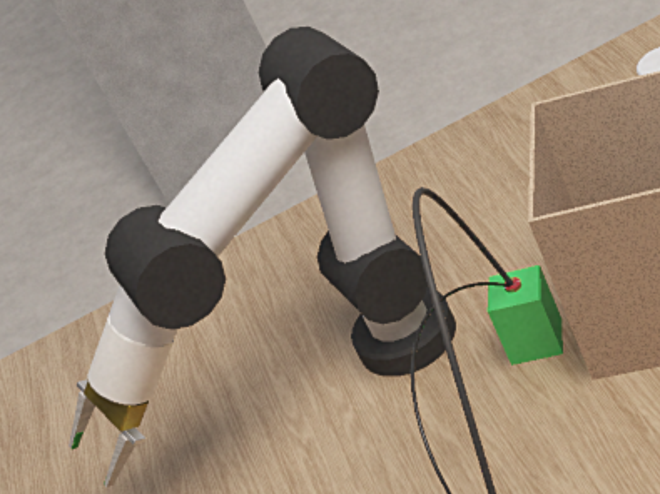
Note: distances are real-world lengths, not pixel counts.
A straight line from the spot at pixel x=630, y=337 to the spot at pixel x=420, y=144 would be 0.59 metres long.
The distance between the camera and the spot at pixel x=71, y=378 comes out to 1.84 metres.
The distance from the camera to the spot at pixel x=15, y=428 is 1.80 metres.
Along the camera's viewing axis, the spot at pixel x=537, y=291 is 1.47 metres out.
The spot at pixel x=233, y=269 appears at a camera distance of 1.88 metres.
The spot at pixel x=314, y=337 sits 1.70 metres from the camera.
Checking the spot at pixel x=630, y=337 against the spot at pixel x=420, y=144, the one with less depth is the spot at pixel x=630, y=337.
